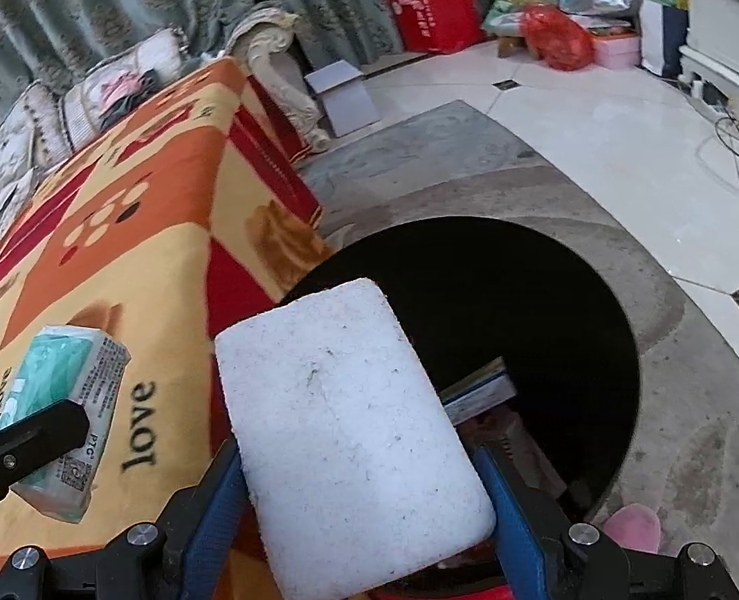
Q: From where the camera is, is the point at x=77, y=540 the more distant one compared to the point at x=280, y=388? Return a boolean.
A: True
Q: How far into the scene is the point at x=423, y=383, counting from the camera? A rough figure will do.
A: Maybe 112 mm.
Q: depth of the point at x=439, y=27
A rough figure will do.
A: That's 1637 mm.
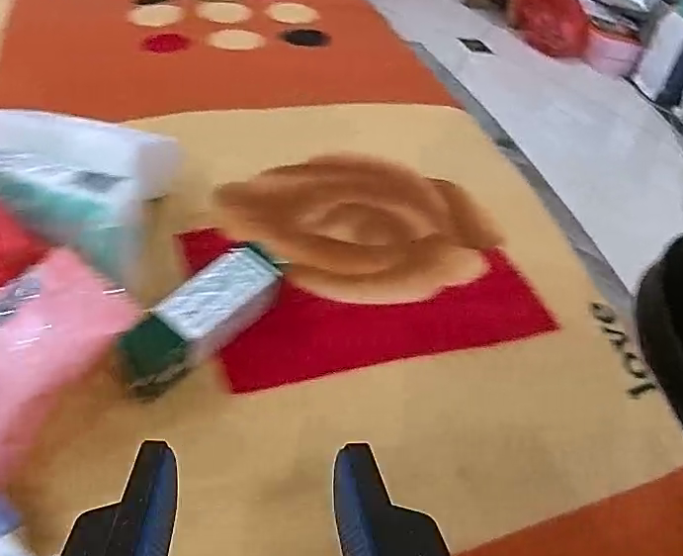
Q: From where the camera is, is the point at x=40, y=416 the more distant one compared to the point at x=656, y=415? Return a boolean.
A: False
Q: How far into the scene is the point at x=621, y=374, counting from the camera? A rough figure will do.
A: Maybe 270 mm.
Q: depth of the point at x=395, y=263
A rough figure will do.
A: That's 287 mm.
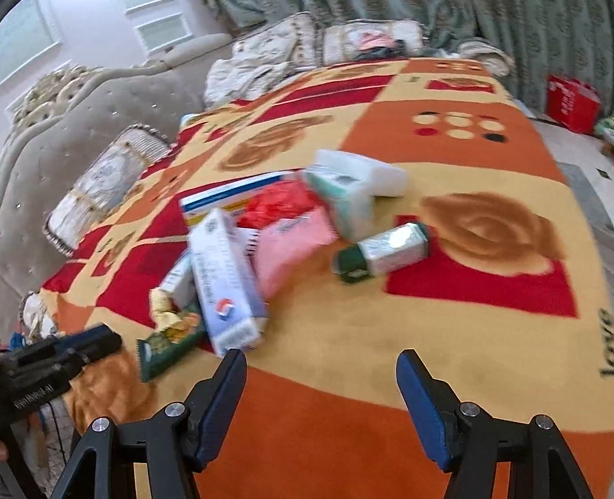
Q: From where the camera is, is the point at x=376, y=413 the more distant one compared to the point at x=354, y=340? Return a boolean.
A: False
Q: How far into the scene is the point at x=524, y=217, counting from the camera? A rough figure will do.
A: Maybe 197 mm.
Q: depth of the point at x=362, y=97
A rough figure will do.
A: That's 527 mm.
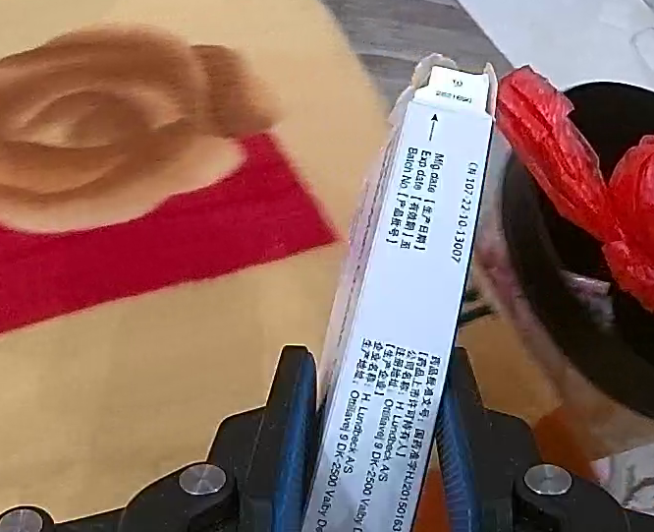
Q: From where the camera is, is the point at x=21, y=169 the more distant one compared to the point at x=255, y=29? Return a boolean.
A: False
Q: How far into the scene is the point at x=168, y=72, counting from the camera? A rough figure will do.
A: Maybe 237 mm.
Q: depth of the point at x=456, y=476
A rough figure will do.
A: That's 88 mm.
